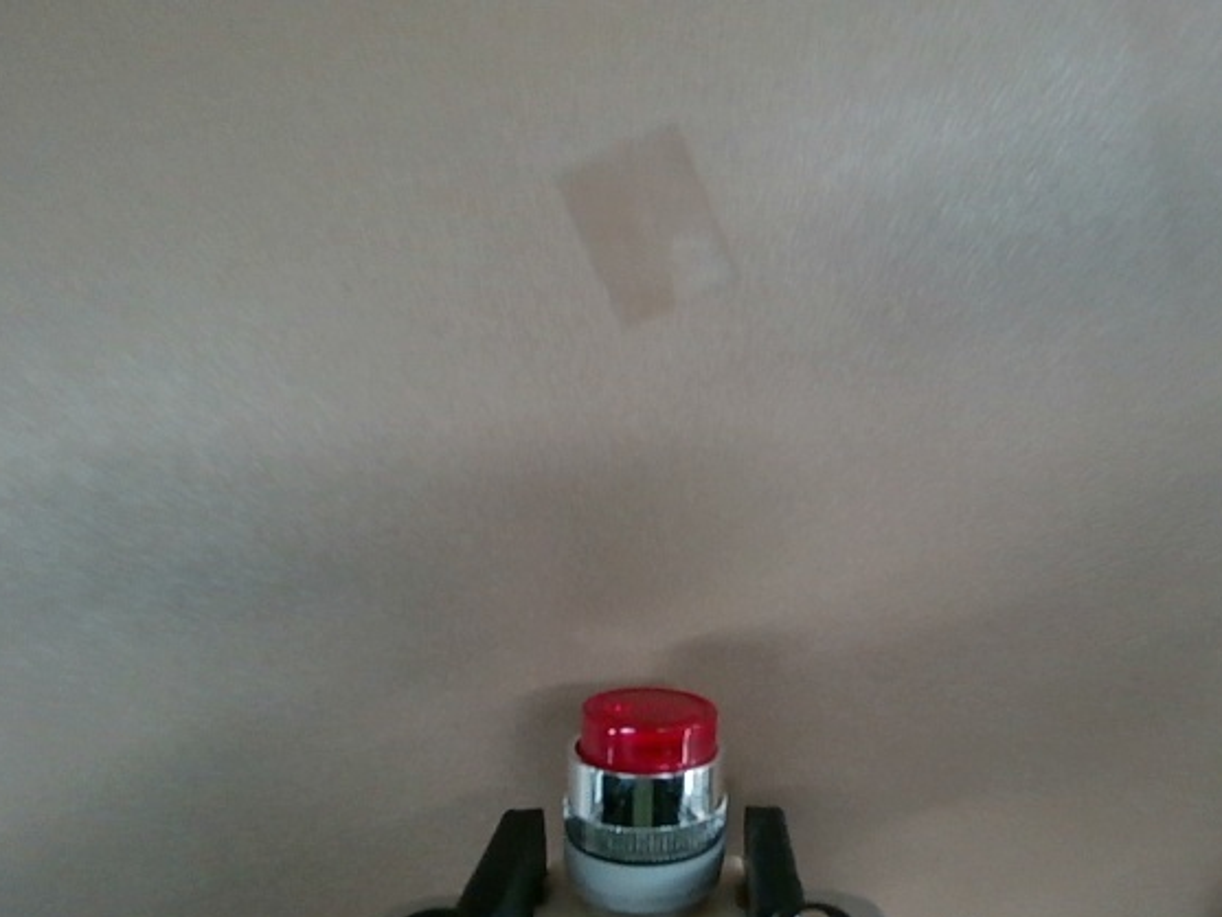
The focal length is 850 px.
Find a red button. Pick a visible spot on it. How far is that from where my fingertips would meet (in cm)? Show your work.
Where the fingertips would meet: pixel (644, 857), depth ≈ 16.4 cm
Red button: pixel (639, 729), depth ≈ 13.9 cm
Ahead = object depth - fingertip depth = 13.9 - 16.4 = -2.5 cm
Right of the fingertips ≈ 0.1 cm
Down from the fingertips ≈ -3.1 cm
Total distance = sqrt(ahead^2 + right^2 + down^2) = sqrt((-2.5)^2 + 0.1^2 + (-3.1)^2) = 4.0 cm
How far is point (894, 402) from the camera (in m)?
0.161
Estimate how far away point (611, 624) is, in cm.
16.6
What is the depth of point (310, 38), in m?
0.142
